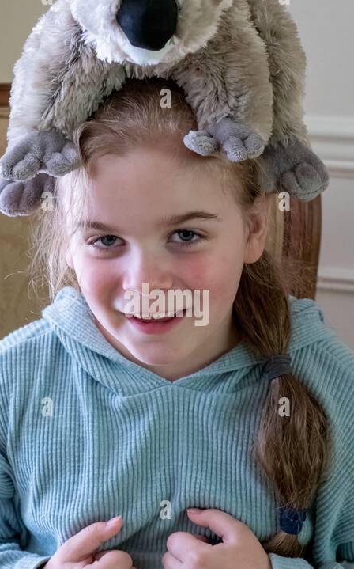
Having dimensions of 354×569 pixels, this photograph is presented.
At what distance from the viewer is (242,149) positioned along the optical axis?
3.19ft

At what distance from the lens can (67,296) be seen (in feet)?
3.92

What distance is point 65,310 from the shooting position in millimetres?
1173

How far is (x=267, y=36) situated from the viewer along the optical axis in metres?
1.03

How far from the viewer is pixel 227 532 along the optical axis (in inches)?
42.3

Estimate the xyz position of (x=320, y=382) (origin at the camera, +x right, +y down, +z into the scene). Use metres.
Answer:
(0.15, 0.10, 1.16)

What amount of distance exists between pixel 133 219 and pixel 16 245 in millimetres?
538

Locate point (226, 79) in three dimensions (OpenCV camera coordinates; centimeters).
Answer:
(4, -18, 99)

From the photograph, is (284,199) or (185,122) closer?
(185,122)

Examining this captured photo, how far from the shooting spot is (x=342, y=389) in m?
1.17

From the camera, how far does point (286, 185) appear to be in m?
1.07

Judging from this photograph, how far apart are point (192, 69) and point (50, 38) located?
13cm

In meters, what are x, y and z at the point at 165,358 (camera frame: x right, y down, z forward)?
(-0.01, 0.07, 1.07)

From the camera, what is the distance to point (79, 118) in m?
1.02

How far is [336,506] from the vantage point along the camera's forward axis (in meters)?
1.13

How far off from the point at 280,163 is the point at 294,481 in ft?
1.04

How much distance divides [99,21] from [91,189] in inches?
6.2

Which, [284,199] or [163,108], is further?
[284,199]

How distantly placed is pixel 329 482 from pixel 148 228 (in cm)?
33

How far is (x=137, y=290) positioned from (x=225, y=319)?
0.15 meters
